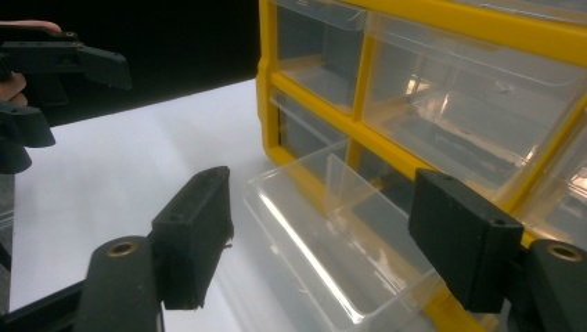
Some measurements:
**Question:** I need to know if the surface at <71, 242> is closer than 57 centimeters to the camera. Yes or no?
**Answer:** yes

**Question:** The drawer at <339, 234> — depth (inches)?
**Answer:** 11.7 inches

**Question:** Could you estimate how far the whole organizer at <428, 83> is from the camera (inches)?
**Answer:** 7.3 inches

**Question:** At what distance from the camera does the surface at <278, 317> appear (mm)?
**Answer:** 240 millimeters

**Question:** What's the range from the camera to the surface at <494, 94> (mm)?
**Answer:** 155 millimeters

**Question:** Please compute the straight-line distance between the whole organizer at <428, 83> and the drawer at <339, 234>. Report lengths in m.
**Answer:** 0.168 meters

